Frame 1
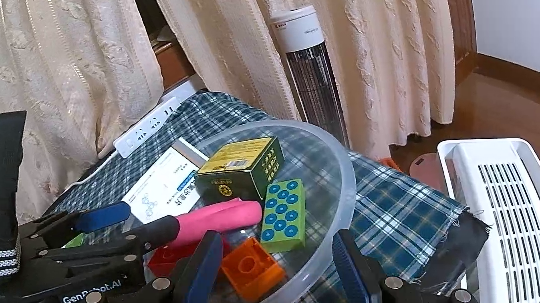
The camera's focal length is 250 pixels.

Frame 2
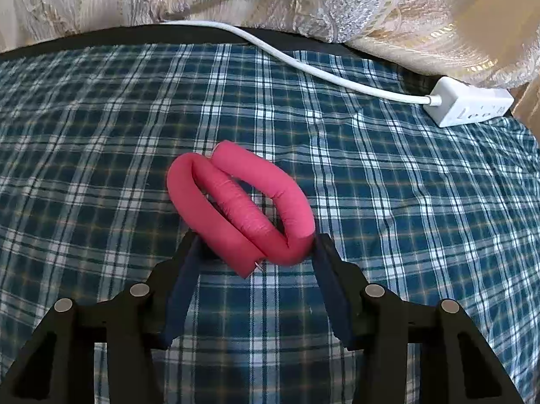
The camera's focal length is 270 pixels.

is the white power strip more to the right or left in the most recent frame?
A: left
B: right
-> B
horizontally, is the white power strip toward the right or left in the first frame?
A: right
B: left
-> B
